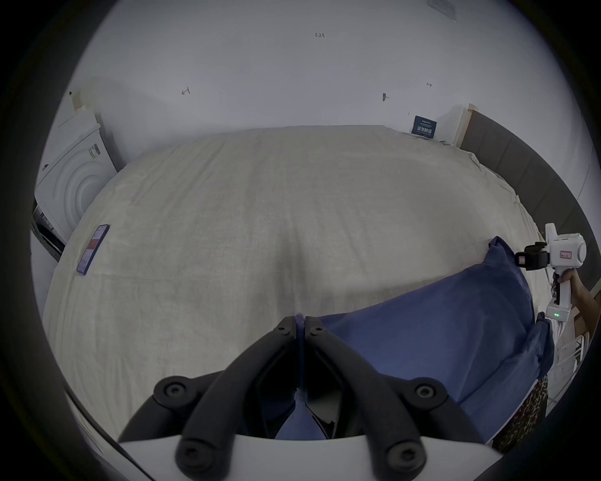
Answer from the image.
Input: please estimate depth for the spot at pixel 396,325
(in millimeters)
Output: 172
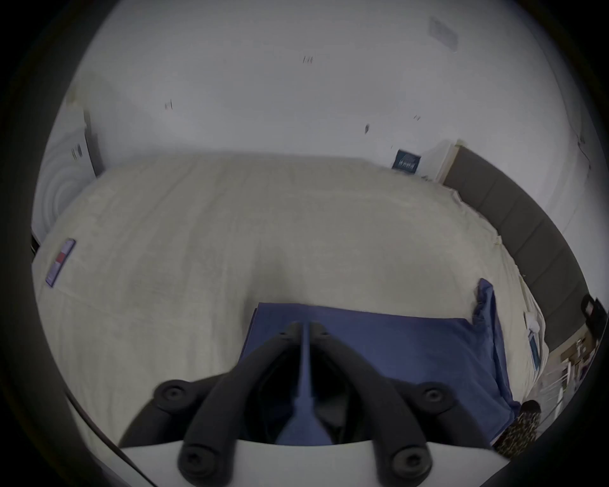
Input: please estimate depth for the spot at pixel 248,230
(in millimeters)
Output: 347
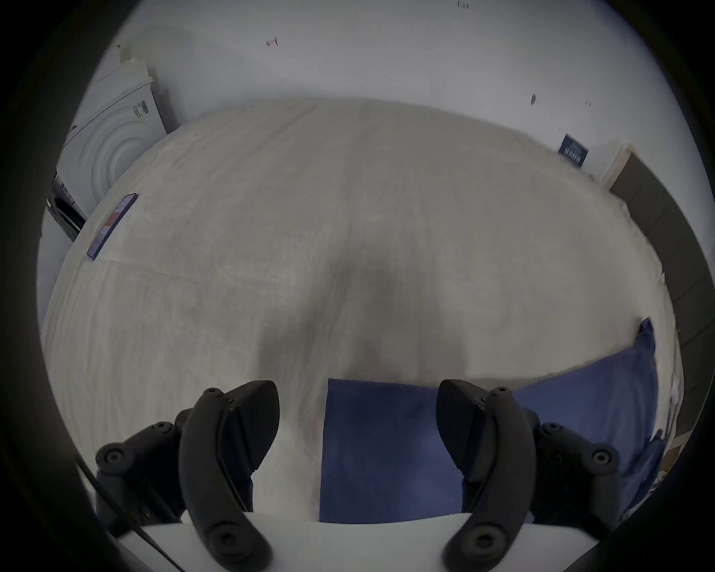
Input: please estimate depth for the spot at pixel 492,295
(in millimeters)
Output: 156
